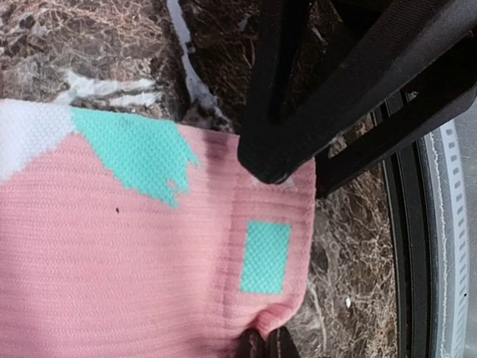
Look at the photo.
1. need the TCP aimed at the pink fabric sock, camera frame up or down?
Up
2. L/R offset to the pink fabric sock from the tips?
Left by 3.5 cm
